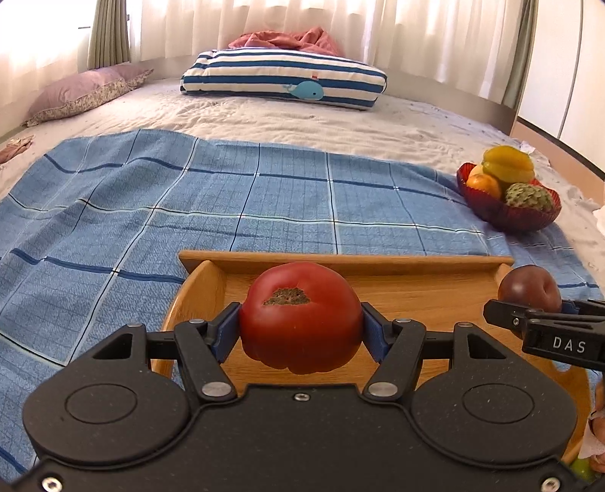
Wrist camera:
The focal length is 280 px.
Query: The wooden tray at 340,260 — depth? Answer in m. Number only.
Result: 0.255
Query: Distance of the striped whale cushion at 284,80 from camera < 2 metres? Write 1 for yes and 0 for no.
Result: 1
Query: What is the distance between the camera and the spot at 361,374? Answer in m. Number only.
Result: 0.186
Query: Depth to the purple pillow at 79,94, please. Answer in m. Number only.
Result: 0.719
Query: how far is the pink blanket at 288,41 from the striped whale cushion at 284,80 in real life
Answer in m. Number only.
Result: 0.356
